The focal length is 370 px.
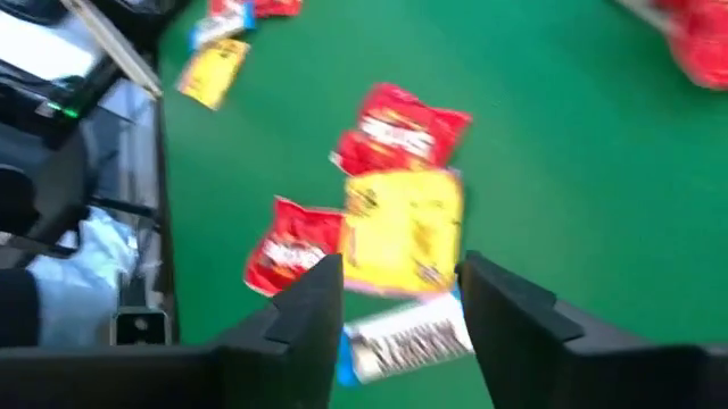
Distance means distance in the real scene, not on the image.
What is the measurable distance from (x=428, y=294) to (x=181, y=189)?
293mm

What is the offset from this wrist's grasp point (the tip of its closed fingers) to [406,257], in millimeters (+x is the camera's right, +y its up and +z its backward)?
(10, -12, -107)

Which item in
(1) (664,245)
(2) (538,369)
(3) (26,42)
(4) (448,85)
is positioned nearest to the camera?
(2) (538,369)

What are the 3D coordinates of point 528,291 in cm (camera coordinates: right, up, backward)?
(3.3, -1.8, -7.7)

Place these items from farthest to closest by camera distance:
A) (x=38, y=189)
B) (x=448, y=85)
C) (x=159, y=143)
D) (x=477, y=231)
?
(x=38, y=189), (x=159, y=143), (x=448, y=85), (x=477, y=231)

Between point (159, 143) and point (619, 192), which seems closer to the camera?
point (619, 192)

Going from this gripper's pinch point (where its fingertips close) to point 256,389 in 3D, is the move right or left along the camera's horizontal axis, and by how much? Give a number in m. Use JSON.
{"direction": "left", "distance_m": 0.025}

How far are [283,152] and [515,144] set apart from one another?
0.610 ft

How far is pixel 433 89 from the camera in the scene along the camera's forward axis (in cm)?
24.9

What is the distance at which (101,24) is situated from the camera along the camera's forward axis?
0.451 m

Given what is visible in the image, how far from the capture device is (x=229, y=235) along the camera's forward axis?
0.319 m

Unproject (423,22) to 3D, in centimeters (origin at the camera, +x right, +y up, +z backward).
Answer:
(3.9, 13.5, -27.0)

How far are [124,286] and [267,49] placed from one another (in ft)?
0.850

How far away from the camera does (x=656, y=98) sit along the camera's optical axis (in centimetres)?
17.9

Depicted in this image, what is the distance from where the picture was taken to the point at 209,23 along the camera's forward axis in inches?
16.07

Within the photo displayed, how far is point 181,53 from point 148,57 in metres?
0.085

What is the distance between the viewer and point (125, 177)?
230.9cm

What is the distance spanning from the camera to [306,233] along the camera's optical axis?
0.260 metres

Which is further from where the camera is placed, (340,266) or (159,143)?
(159,143)

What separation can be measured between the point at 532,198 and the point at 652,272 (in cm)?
6.1

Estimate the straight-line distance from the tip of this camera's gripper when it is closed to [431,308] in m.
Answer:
0.102

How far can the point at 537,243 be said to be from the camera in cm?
18.9

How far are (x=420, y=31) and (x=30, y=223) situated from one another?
137.6 centimetres

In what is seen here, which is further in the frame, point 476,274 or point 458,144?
point 458,144

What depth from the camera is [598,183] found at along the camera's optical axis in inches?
7.17

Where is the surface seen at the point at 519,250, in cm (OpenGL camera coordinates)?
(7.8, -2.4, -19.3)

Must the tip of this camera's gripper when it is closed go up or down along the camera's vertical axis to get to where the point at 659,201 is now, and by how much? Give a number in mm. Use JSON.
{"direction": "up", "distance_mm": 20}
